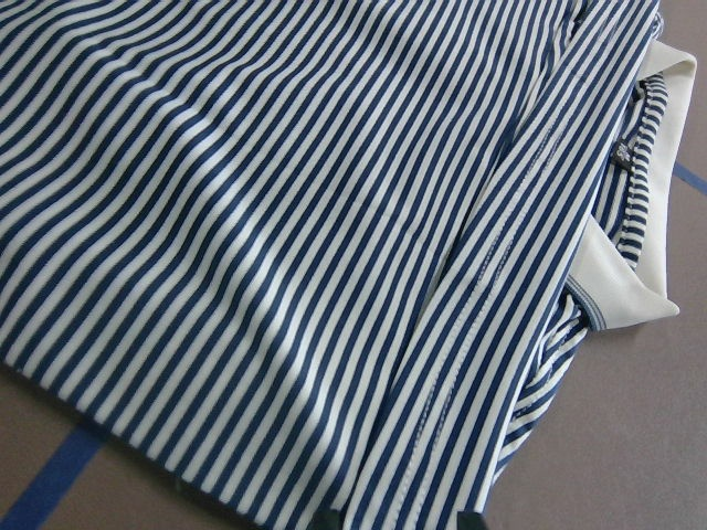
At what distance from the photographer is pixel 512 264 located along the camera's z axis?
210mm

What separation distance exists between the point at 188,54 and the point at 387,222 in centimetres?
11.0

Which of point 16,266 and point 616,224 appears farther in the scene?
point 616,224

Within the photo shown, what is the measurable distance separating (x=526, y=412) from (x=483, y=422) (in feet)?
0.086

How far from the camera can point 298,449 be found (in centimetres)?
16.5

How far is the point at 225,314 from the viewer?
6.84 inches

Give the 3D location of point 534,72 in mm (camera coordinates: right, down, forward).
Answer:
(94, -100, 267)

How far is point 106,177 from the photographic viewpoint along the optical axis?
183mm

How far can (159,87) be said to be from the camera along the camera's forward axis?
0.200 m

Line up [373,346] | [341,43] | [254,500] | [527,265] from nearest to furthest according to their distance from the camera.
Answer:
[254,500] < [373,346] < [527,265] < [341,43]

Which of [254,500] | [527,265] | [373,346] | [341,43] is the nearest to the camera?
[254,500]

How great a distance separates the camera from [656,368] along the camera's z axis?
23.1cm

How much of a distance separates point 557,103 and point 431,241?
11.1 cm

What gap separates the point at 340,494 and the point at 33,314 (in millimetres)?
112

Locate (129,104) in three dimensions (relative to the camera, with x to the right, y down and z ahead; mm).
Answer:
(-84, -59, 190)

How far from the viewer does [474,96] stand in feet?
0.827

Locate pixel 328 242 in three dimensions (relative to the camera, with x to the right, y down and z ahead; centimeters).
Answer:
(-1.0, -0.8, 19.9)

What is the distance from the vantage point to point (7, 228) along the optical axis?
6.46 inches

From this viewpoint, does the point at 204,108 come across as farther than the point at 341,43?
No

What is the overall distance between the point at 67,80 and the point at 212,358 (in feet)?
0.388

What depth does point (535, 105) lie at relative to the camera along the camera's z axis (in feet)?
0.839

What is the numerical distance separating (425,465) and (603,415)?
90 millimetres

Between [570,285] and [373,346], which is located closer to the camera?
[373,346]
